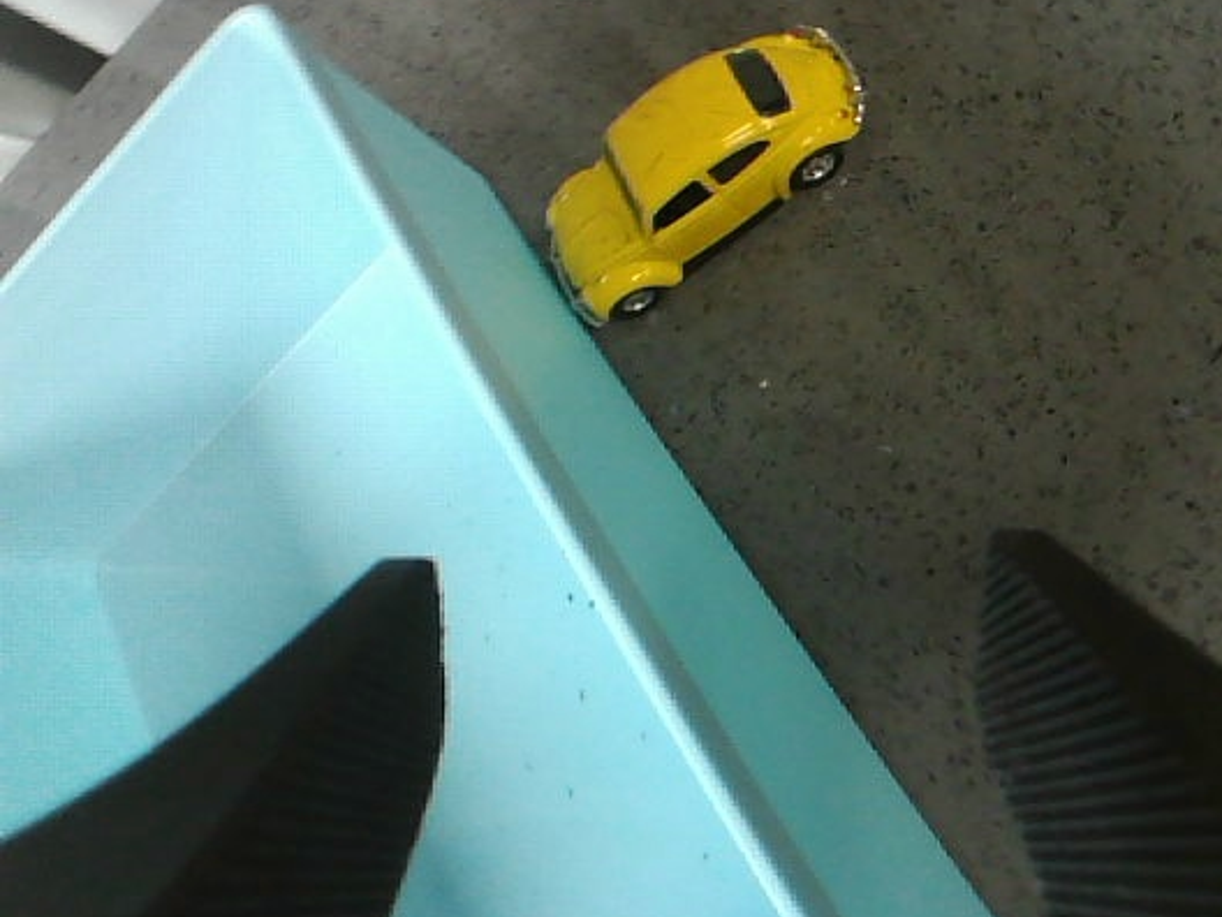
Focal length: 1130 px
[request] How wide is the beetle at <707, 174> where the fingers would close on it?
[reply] 4.9 cm
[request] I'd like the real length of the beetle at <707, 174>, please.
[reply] 11.2 cm
